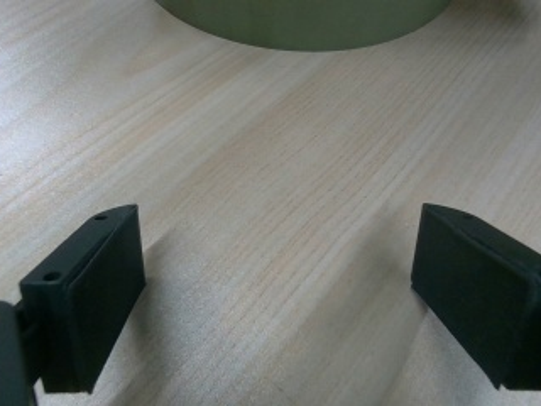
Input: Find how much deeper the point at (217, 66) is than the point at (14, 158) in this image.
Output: The additional distance from the camera to the point at (217, 66), beyond the point at (14, 158), is 27mm.
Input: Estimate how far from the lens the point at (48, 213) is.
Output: In camera coordinates, the point at (48, 213) has a depth of 113mm.
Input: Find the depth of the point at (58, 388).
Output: Looking through the camera, the point at (58, 388) is about 64mm away.
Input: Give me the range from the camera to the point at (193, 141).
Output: The point at (193, 141) lies at roughly 130mm from the camera.
